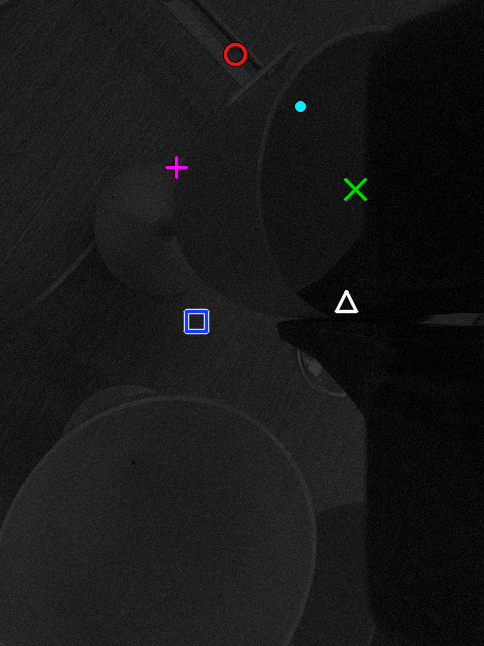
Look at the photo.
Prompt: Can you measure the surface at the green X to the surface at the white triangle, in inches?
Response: Around 3.0 inches.

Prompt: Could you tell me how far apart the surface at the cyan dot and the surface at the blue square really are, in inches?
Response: Roughly 7.1 inches.

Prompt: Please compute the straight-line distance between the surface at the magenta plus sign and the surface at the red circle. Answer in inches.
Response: Looks like 4.4 inches.

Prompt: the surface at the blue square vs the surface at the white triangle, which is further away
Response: The more distant is the surface at the blue square.

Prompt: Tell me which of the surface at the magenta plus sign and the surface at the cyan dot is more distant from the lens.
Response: I think the surface at the magenta plus sign.

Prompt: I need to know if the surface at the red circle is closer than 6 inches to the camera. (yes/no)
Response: No.

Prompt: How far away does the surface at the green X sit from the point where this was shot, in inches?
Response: 5.9 inches.

